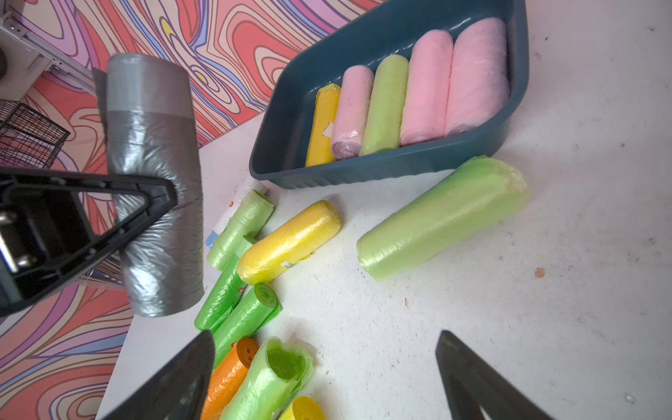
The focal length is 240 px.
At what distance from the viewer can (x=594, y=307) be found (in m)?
0.167

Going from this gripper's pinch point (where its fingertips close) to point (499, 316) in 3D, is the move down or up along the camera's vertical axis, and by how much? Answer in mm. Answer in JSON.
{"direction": "down", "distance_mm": 31}

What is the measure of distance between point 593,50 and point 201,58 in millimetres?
664

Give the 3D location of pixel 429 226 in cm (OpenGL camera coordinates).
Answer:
(9.6, -1.4, -21.4)

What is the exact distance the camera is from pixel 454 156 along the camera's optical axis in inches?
9.27

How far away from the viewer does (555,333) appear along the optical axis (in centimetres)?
17.3

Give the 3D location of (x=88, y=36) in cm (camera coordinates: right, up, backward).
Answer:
(-54.3, 37.3, -54.2)

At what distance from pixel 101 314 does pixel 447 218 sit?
805 mm

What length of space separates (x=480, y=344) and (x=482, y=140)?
16.4 cm

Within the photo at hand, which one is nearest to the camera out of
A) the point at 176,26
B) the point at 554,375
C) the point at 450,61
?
the point at 554,375

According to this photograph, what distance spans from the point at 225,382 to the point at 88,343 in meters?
0.535

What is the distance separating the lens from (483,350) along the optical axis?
19.2 centimetres

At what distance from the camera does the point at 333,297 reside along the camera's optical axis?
29.0 centimetres

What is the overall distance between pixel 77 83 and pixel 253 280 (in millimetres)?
730

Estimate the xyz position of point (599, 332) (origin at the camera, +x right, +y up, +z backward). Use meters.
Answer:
(0.189, -0.078, -0.162)

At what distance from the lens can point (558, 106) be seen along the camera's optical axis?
227mm

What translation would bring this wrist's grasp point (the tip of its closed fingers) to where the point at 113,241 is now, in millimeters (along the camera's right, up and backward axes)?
(-130, 32, -50)

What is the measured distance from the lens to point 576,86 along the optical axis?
0.736 feet

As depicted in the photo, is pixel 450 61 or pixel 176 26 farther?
pixel 176 26

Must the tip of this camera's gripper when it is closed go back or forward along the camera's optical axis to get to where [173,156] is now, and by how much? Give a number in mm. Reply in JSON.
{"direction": "forward", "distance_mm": 57}

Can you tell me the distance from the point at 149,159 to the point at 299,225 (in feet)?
0.606

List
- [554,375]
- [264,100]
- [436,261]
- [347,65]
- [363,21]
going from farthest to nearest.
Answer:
[264,100]
[347,65]
[363,21]
[436,261]
[554,375]

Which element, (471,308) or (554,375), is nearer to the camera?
(554,375)

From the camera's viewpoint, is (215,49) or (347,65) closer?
(347,65)

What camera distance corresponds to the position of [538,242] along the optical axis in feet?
0.648

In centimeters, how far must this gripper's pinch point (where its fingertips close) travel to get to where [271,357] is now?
19.7

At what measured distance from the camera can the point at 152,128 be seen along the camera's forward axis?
0.144 metres
